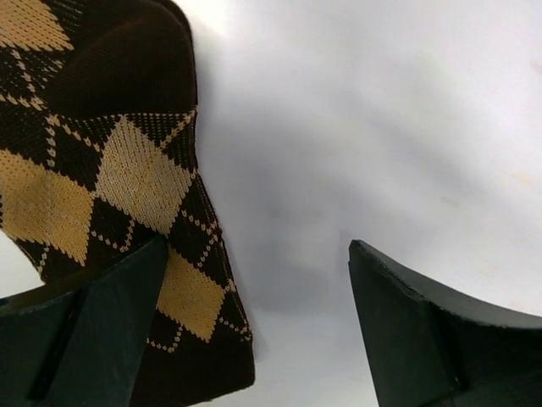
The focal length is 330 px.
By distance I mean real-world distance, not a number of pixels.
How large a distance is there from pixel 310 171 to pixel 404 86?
0.057 m

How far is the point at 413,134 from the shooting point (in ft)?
0.515

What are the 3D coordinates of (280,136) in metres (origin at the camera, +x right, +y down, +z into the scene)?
(0.005, -0.030, 0.145)

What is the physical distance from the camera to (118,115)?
0.126m

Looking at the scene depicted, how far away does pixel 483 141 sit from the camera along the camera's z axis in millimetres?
165

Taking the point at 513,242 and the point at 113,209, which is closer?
the point at 113,209

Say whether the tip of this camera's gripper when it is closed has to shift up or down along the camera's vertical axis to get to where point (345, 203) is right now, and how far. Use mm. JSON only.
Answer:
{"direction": "up", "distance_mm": 19}

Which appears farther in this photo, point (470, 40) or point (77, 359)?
point (470, 40)

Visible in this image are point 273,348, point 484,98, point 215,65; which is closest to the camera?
point 215,65

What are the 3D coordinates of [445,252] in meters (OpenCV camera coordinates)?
(0.099, 0.026, 0.186)

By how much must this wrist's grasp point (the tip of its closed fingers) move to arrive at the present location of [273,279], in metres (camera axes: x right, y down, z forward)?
(0.008, 0.020, 0.022)

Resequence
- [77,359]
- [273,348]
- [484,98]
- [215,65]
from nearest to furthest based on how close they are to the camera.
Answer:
[77,359], [215,65], [484,98], [273,348]

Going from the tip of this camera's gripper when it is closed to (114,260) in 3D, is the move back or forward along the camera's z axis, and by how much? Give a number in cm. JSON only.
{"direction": "back", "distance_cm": 3.9}

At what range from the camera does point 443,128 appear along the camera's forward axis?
0.159m

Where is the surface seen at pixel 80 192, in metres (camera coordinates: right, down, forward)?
(-0.077, -0.005, 0.134)

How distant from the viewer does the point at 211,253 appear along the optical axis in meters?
0.151

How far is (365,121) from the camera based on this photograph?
15.0 centimetres

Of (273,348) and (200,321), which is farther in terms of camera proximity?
(273,348)

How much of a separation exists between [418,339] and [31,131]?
0.145 meters

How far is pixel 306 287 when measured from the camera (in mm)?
177

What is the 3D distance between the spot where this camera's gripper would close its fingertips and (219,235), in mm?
18

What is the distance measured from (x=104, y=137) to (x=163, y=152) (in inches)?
0.88

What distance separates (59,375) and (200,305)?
0.086 metres

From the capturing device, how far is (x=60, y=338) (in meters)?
0.075

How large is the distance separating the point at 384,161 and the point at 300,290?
0.079m

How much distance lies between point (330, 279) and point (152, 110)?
0.120 metres

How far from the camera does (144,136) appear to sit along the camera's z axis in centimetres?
13.0
